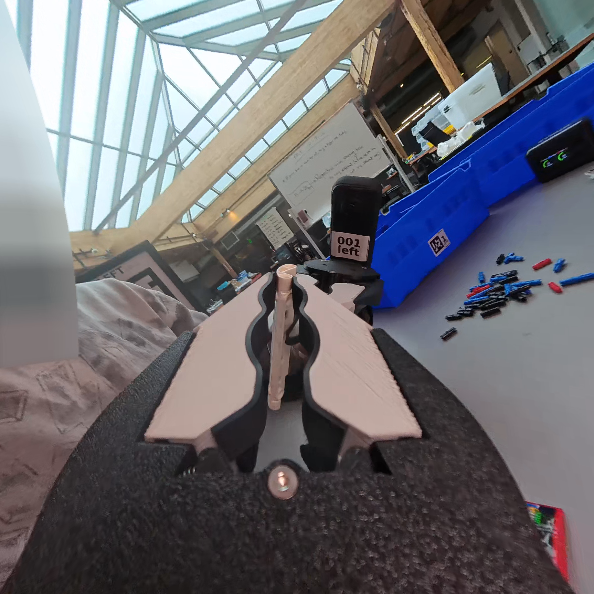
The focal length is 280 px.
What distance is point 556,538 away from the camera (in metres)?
0.116

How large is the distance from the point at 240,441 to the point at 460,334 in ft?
0.884

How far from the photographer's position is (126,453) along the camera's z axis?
5.8 centimetres

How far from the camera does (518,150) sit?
1.661ft

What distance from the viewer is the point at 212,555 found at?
1.63 inches

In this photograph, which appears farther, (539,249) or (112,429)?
(539,249)

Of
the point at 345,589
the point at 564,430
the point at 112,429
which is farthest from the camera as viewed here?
the point at 564,430

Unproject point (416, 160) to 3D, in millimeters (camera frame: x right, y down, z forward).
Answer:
(2114, -2433, 5073)

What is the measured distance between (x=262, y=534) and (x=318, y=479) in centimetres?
1.3

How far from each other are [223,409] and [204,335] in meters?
0.031

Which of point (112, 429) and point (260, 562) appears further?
point (112, 429)

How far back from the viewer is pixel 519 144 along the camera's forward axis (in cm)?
50.2

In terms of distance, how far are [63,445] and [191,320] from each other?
0.249 metres

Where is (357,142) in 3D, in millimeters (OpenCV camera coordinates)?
(495, -1276, 2347)

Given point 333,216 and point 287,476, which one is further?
point 333,216

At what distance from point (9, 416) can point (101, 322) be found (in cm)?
14.6

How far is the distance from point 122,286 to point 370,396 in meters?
0.439

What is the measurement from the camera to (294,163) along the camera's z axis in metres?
2.453

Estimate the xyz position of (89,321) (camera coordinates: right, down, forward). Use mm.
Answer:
(-241, 29, 313)

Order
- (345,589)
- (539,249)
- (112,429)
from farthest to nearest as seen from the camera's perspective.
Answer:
(539,249) > (112,429) > (345,589)

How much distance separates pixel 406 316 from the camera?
0.380 m

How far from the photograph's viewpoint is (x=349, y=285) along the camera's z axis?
24.4cm

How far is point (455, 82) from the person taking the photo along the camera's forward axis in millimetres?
4479
